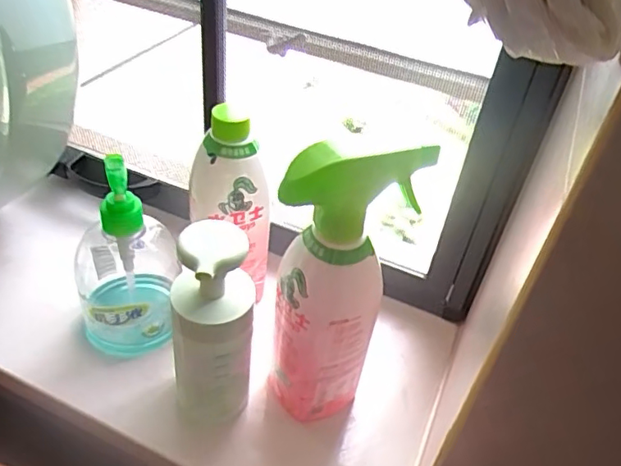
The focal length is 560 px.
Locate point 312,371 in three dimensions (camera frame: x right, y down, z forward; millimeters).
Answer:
(1, 97, 392)

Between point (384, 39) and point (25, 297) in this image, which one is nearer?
point (25, 297)

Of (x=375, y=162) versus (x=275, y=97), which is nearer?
(x=375, y=162)

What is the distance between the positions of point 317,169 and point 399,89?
0.79 metres

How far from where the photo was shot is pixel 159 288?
0.52 m

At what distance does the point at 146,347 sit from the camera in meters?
0.47

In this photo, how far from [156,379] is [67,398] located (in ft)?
0.22

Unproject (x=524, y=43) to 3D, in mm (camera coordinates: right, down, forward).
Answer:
(72, -64, 189)

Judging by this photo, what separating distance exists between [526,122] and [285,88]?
0.72 metres

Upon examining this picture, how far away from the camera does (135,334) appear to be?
18.32 inches

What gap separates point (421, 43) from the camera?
1205 millimetres

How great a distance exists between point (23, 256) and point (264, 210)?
25.5 centimetres

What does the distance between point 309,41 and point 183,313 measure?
61.5 centimetres

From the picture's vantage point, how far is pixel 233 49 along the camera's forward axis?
988 millimetres

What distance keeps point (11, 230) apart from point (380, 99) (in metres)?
0.72

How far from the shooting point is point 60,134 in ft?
1.87

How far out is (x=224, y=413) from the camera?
42.0cm

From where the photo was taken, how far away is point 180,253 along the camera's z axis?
34.0 cm

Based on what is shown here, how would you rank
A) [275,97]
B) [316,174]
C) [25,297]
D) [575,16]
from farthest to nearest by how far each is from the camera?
[275,97], [25,297], [316,174], [575,16]

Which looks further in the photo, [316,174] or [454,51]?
[454,51]

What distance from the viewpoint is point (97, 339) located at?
46.3cm

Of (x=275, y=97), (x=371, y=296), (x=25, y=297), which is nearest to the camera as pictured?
(x=371, y=296)

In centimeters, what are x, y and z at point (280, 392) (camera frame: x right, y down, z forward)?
(-2.4, 12.5, 43.7)
